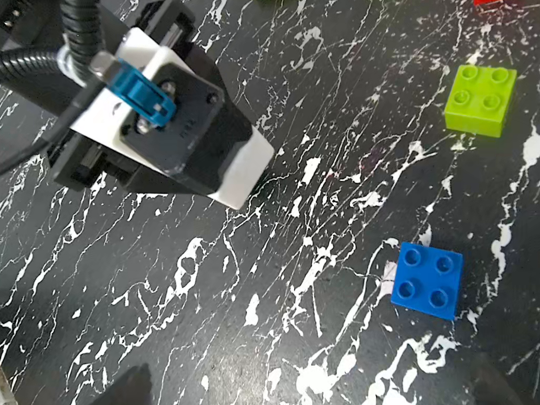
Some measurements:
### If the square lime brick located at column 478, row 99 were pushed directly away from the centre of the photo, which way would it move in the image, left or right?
right

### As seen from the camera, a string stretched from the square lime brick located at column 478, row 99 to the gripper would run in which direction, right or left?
left

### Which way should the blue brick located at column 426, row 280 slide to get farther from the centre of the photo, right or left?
right

